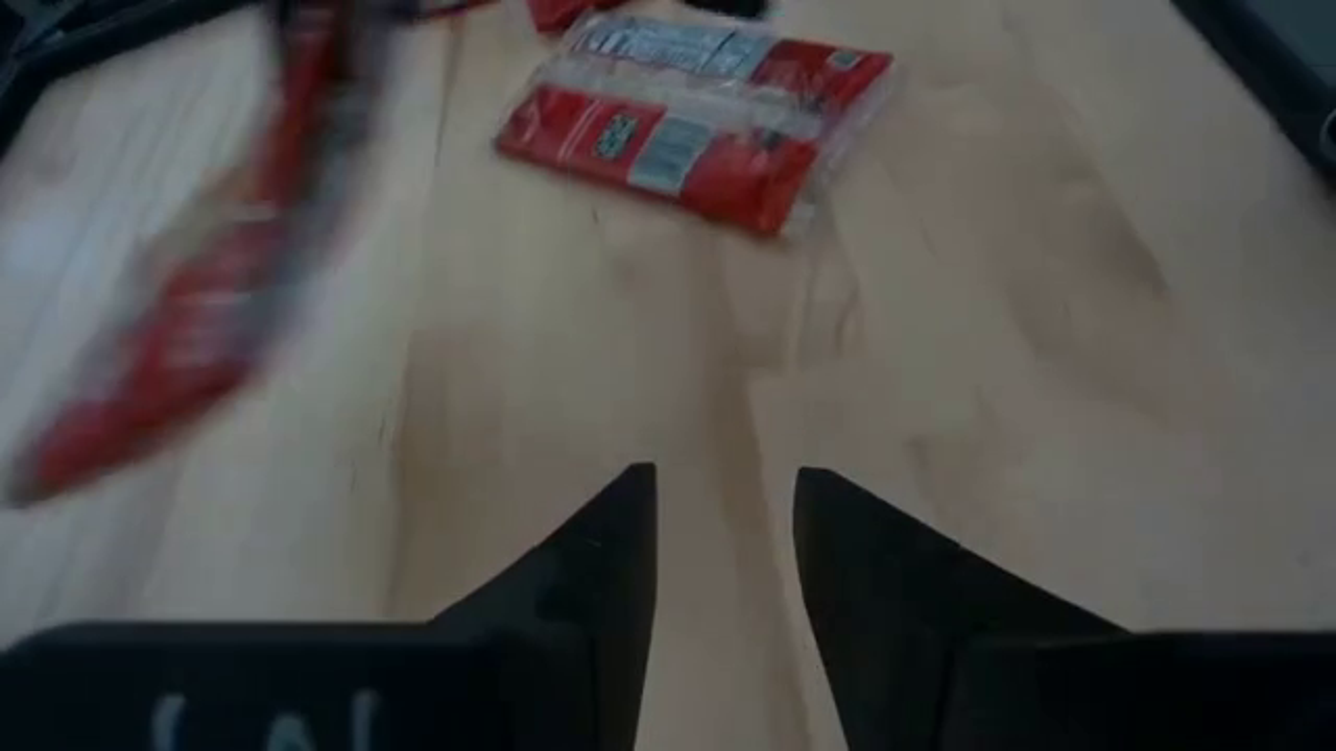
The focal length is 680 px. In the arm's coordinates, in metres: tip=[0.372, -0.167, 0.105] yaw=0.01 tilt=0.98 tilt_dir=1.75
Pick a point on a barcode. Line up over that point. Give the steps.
Barcode: pixel (679, 138)
Going straight down, the gripper lands at: (798, 648)
Offset right in the picture ≈ -0.025 m
Offset up in the picture ≈ 0.199 m
Picture right, in the arm's axes = (cos(yaw), sin(yaw)) = (cos(0.01), sin(0.01)) = (1.000, 0.010)
Picture up, in the arm's axes = (-sin(yaw), cos(yaw)) = (-0.010, 1.000)
Move = offset right × picture right + offset up × picture up = -0.025 × (1.000, 0.010) + 0.199 × (-0.010, 1.000) = (-0.027, 0.199) m
Target = tip + move = (0.372, -0.167) + (-0.027, 0.199) = (0.345, 0.032) m
Distance to move = √((-0.027)² + 0.199²) = 0.201 m
Lined up before the move (within 0.02 m)? 0.201 ≥ 0.02, so no
